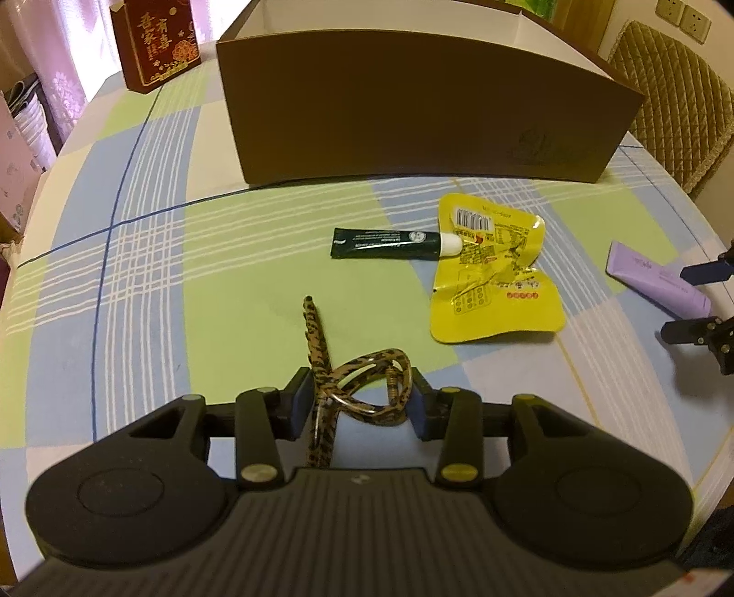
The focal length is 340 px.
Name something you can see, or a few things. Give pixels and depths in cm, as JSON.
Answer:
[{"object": "dark green tube", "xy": [390, 244], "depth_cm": 21.2}, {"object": "leopard-print hair clip", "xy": [363, 381], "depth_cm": 15.7}, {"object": "brown box", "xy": [413, 115], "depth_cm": 21.2}]

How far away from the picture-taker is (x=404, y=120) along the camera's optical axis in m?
0.215

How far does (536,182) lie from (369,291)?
7.72 inches

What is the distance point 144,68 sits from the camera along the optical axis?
31.5cm

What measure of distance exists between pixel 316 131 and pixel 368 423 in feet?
0.608

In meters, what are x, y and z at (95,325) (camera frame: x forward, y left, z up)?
(0.182, 0.182, -0.023)

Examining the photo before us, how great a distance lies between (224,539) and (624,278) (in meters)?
0.289

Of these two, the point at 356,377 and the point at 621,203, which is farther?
the point at 621,203

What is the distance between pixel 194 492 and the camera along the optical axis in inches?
1.97

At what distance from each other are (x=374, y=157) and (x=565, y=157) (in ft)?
0.577

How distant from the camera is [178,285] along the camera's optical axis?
7.93 inches

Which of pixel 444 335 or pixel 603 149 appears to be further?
pixel 603 149

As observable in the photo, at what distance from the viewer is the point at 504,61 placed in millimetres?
173

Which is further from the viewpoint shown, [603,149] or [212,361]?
[603,149]

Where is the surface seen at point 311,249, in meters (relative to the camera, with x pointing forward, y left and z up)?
(0.220, 0.032, 0.028)

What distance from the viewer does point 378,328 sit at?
19.2cm

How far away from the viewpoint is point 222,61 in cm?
15.7

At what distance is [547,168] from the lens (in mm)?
262
